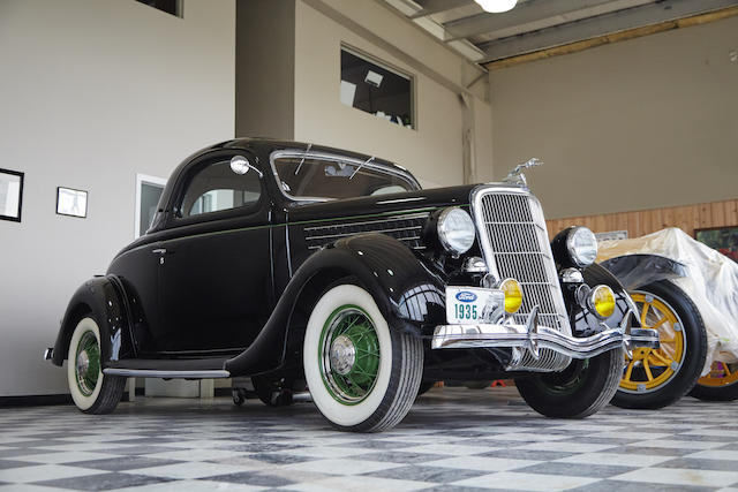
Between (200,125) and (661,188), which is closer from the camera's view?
(200,125)

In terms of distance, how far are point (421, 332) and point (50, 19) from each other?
4879 mm

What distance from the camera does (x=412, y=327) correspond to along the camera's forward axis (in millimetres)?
3061

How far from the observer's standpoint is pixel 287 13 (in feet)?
30.6

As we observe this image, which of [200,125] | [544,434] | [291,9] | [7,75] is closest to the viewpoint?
[544,434]

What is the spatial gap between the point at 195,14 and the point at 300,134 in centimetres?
194

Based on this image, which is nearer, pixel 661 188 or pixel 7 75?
pixel 7 75

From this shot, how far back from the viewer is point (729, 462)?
2.32 metres

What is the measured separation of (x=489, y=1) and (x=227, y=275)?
17.3ft

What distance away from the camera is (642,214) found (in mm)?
11508

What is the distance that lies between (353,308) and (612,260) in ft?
7.14

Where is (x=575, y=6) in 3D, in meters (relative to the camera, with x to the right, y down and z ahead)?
(2.73, -3.17, 10.48)

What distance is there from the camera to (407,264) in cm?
319

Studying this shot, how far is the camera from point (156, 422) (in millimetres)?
4094

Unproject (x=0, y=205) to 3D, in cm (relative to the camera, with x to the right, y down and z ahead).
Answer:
(-275, -30, 592)

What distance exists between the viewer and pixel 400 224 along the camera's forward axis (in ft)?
12.1

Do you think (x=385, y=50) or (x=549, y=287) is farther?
(x=385, y=50)

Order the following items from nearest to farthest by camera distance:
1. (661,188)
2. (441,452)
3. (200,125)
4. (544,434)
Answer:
(441,452), (544,434), (200,125), (661,188)

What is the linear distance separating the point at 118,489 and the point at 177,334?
2691mm

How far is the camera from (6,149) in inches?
237

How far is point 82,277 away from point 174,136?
166 centimetres

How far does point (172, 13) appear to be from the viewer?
7.68 metres

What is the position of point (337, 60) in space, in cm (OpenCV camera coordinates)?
(-40, -232, 991)
